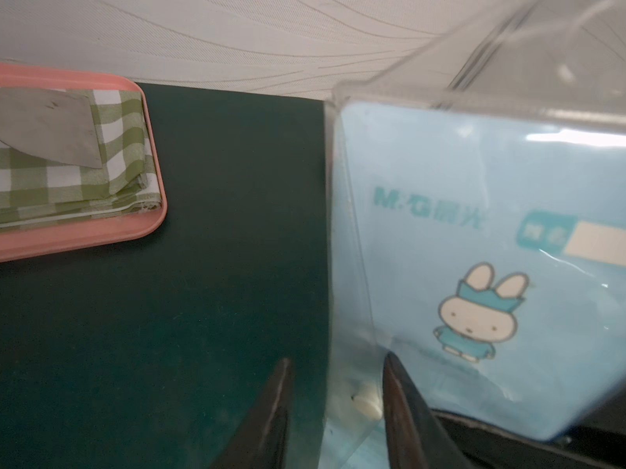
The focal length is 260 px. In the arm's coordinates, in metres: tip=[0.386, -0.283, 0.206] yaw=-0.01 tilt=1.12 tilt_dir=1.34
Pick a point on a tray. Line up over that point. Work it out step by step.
Tray: pixel (88, 238)
Where the gripper would land: (251, 402)
Error right in the picture ≈ -0.170 m
Error up in the picture ≈ 0.118 m
Picture right, in the arm's axes = (cos(yaw), sin(yaw)) = (cos(-0.01), sin(-0.01)) = (1.000, -0.010)
Picture up, in the arm's axes = (-sin(yaw), cos(yaw)) = (0.010, 1.000)
Move = error right × picture right + error up × picture up = -0.170 × (1.000, -0.010) + 0.118 × (0.010, 1.000) = (-0.169, 0.120) m
Goal = tip + move = (0.386, -0.283) + (-0.169, 0.120) = (0.217, -0.163) m
Distance to move = √((-0.169)² + 0.120²) = 0.207 m
Lined up before the move (within 0.02 m)? 0.207 ≥ 0.02, so no
